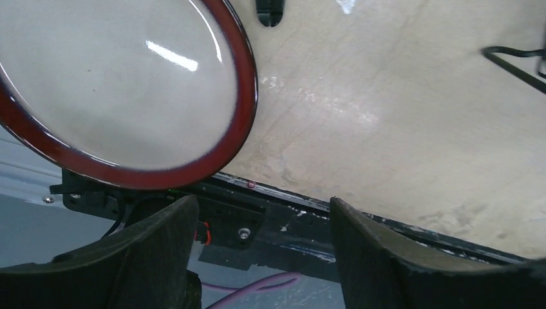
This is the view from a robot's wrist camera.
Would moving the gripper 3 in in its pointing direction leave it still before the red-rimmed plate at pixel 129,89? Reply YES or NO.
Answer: YES
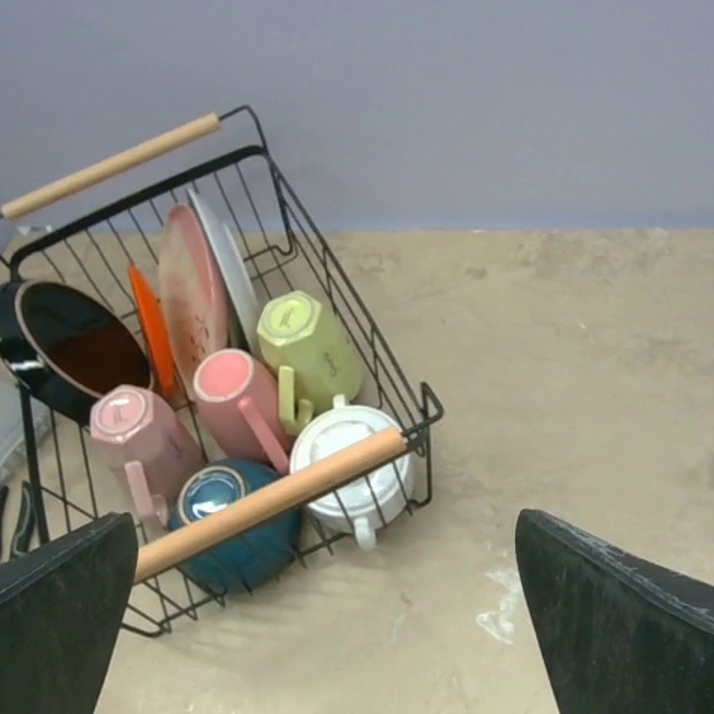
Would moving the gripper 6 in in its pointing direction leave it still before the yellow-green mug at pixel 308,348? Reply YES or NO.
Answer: YES
